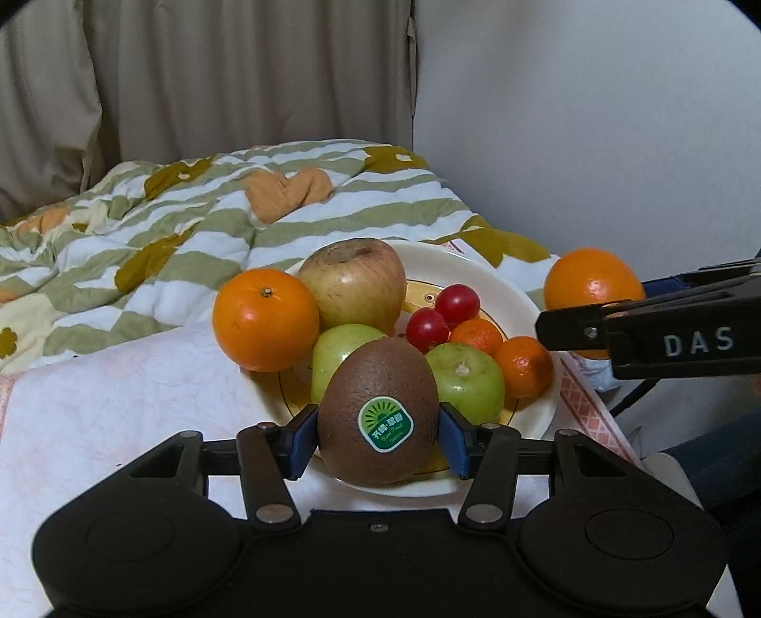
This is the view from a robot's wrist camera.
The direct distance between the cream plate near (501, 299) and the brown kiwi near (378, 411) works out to 16.8 centimetres.
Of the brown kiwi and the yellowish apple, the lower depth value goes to the brown kiwi.
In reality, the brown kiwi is 4.7 centimetres wide.
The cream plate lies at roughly 25.9 centimetres from the camera.
